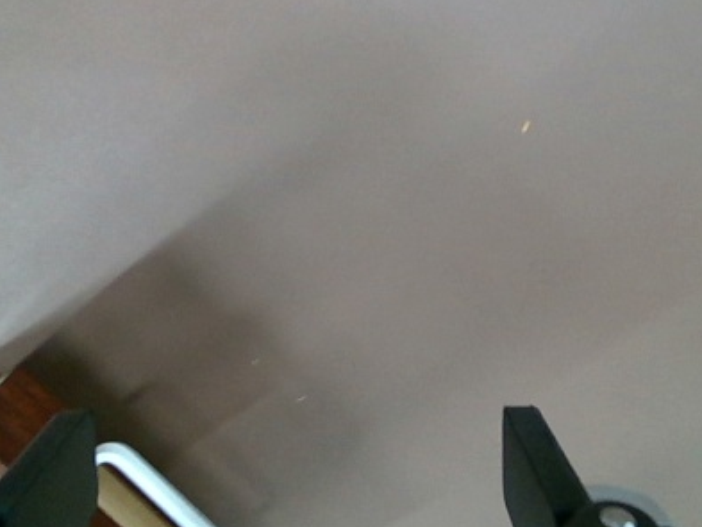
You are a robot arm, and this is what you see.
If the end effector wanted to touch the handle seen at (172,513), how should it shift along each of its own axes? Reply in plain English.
111 millimeters left, 226 millimeters down and 307 millimeters forward, relative to the hand.

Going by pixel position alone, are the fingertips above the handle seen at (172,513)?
Yes.

